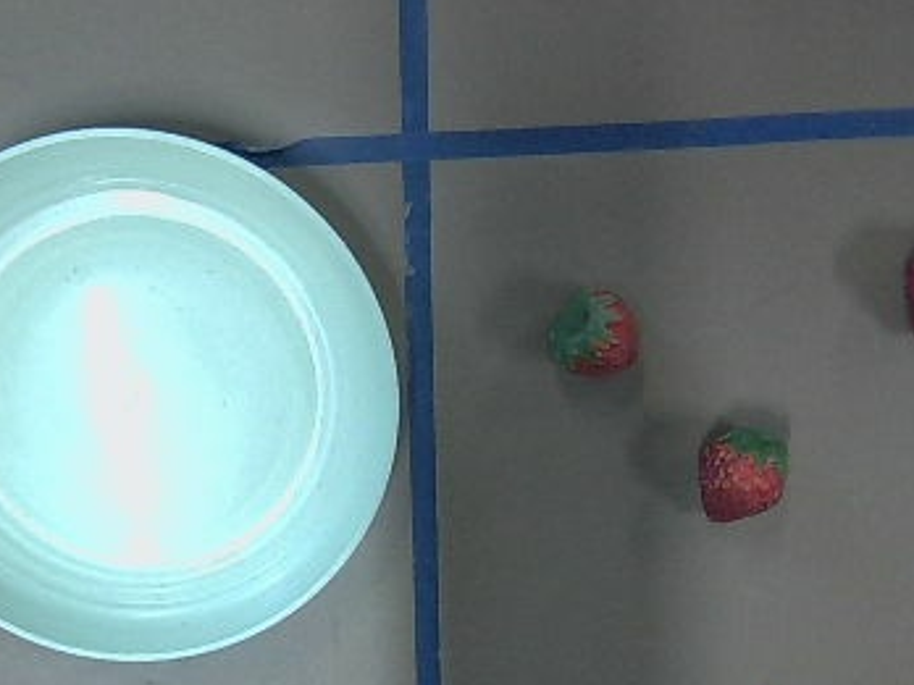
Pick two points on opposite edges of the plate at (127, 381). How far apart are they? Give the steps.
Physical size: about 19.6 cm
Edge pixels: (126, 129), (126, 657)
Size in pixels = 657 - 129 = 528 px
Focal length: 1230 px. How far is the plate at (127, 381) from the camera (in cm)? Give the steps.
Depth = focal length * physical size / size in pixels = 1230 * 19.6 / 528 = 45.7 cm
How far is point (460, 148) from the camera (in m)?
0.443
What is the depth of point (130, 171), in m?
0.432
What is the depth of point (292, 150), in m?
0.444
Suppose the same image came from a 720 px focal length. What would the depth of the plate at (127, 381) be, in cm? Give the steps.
Depth = focal length * physical size / size in pixels = 720 * 19.6 / 528 = 26.7 cm
